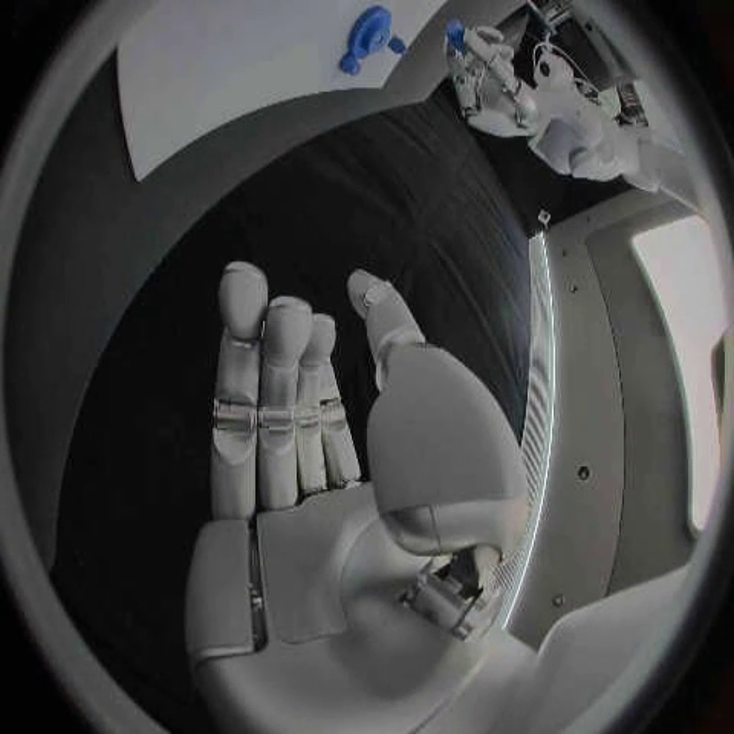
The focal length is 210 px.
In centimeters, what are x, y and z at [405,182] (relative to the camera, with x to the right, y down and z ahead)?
(24.1, -79.2, 92.5)

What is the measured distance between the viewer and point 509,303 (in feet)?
4.603

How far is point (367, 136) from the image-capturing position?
0.832m

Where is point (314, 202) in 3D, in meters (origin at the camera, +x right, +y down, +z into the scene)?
(-0.170, -0.480, 0.651)

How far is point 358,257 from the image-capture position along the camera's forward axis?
0.729 m

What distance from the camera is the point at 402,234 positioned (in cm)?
86.5

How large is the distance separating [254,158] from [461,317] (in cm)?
106.7

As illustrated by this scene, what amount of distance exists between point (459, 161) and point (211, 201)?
199.1 centimetres

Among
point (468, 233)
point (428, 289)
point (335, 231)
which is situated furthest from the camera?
point (468, 233)

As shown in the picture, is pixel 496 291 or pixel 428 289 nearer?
pixel 428 289

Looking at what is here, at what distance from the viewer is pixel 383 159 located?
34.00 inches

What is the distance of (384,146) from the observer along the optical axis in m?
0.884

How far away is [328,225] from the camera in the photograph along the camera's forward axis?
673mm

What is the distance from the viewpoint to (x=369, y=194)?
31.08 inches

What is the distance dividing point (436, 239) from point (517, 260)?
4.744ft

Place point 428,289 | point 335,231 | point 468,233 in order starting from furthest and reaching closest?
point 468,233 > point 428,289 > point 335,231

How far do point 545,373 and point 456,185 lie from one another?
57.76 inches

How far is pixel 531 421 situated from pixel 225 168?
6.618 ft

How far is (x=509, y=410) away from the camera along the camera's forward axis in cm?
123.0

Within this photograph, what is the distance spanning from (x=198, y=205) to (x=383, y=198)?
34.65 inches

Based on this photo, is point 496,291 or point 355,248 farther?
point 496,291

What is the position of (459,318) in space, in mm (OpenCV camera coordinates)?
(519, -205, 1007)

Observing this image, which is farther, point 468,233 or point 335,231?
point 468,233
